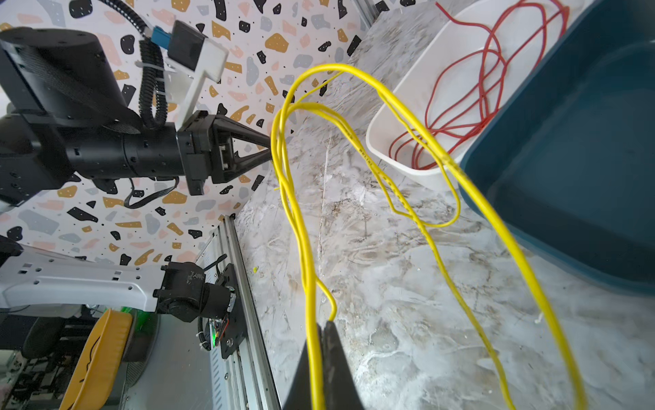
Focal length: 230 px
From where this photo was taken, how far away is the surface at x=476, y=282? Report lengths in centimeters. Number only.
23.7
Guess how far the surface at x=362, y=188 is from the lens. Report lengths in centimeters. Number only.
40.2
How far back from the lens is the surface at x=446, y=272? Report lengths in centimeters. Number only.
25.8
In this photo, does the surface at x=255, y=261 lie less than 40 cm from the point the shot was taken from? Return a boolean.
False
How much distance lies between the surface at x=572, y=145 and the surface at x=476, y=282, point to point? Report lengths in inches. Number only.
6.2
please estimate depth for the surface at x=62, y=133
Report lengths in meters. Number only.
0.217
